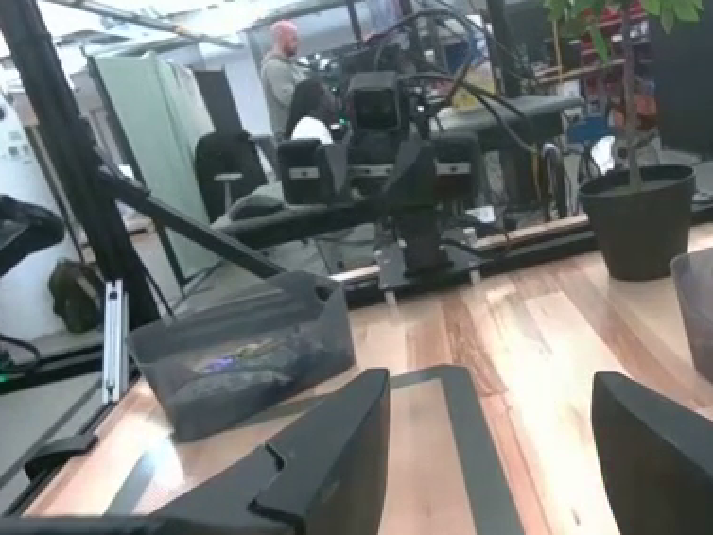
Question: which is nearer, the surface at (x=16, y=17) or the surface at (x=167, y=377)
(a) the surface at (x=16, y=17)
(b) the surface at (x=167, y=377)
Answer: b

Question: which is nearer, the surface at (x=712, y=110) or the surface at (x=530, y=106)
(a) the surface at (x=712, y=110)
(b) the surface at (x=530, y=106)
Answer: b

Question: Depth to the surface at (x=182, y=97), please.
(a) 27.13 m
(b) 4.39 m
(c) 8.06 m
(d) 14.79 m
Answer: b

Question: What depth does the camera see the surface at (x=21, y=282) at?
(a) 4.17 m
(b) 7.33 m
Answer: a

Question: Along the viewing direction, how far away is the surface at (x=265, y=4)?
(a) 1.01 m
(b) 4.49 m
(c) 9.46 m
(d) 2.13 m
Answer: b

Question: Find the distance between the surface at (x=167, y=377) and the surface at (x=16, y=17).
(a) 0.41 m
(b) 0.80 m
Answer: a

